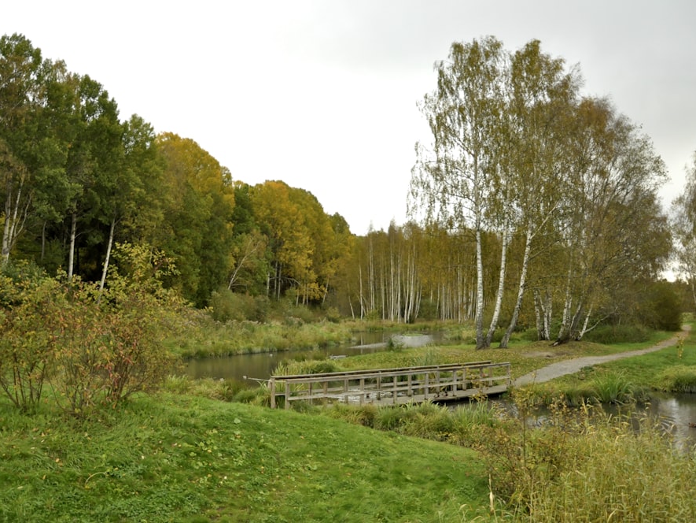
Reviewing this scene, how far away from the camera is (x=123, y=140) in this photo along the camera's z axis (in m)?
33.4

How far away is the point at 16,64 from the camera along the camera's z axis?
82.8 ft

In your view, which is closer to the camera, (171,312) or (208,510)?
(208,510)

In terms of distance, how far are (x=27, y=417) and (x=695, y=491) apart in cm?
918

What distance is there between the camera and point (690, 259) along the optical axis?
32.5m

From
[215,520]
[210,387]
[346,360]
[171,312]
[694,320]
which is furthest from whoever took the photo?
[694,320]

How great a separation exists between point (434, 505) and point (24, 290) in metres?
6.83

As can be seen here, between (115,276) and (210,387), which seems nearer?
(115,276)

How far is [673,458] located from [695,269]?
29190mm

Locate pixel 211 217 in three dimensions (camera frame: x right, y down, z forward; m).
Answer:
(-10.34, -3.31, 41.89)

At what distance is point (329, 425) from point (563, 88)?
70.7 feet

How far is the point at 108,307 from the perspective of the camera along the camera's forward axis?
8.95 metres

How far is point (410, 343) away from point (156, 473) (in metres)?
29.7

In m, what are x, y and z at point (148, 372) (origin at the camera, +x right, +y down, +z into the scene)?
(-3.21, 1.77, 8.85)

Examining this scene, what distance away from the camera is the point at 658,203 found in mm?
34774

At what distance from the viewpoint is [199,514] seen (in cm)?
632

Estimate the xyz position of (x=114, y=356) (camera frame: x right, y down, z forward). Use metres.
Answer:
(-3.52, 1.43, 8.30)

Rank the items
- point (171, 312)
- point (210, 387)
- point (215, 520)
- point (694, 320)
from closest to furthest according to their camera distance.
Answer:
point (215, 520) < point (171, 312) < point (210, 387) < point (694, 320)

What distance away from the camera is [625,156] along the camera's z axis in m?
28.2

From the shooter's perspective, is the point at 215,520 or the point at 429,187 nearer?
the point at 215,520

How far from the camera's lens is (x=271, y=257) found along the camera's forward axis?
170ft

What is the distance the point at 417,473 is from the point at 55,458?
5.14m

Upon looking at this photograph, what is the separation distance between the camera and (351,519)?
6.79 m
